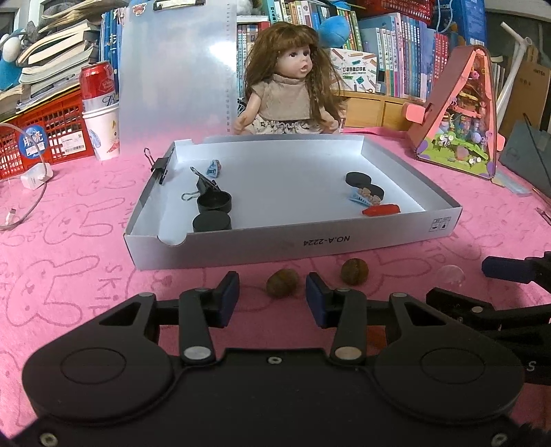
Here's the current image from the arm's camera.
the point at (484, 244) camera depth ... 21cm
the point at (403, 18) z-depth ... 43cm
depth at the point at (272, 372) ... 5cm
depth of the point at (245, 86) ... 42cm
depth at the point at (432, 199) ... 25cm
